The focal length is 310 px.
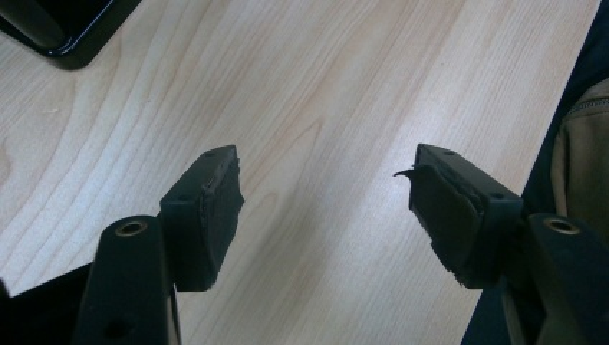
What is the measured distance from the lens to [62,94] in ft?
0.544

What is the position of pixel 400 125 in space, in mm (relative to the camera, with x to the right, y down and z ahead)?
(56, -28, 183)

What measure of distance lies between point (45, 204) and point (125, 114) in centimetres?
6.0

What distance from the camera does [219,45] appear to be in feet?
0.587

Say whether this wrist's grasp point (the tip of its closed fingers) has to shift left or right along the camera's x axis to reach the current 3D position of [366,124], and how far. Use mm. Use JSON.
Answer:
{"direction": "right", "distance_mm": 31}

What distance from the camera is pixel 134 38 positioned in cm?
17.5

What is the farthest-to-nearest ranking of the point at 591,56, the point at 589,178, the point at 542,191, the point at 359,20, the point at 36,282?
the point at 591,56 > the point at 542,191 > the point at 589,178 > the point at 359,20 > the point at 36,282

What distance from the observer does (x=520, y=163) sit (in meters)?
0.187

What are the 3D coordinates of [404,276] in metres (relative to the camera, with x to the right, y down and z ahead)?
(0.054, 0.056, 0.168)

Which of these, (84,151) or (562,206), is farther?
(562,206)

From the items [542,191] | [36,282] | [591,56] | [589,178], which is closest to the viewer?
[36,282]

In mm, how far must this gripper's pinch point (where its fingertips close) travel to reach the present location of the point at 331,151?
69

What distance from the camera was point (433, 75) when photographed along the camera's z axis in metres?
0.191

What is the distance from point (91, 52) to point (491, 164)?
0.235 meters

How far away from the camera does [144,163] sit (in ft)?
0.538

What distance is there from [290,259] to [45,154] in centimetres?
13.8

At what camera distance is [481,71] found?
195mm

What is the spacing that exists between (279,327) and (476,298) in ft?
0.355

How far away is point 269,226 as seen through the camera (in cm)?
16.5

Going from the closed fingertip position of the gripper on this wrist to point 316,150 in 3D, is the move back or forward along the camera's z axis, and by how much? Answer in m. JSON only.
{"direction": "forward", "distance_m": 0.067}

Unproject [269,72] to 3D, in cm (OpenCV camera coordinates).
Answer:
(-2.0, -5.8, 17.9)

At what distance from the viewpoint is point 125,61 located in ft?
0.564

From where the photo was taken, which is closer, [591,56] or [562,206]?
[562,206]

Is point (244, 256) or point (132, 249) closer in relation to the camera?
point (132, 249)

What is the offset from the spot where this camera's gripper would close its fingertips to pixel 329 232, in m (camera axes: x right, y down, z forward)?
(0.009, 0.037, 0.060)

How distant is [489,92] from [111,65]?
0.731ft

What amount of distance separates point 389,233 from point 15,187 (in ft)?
0.640
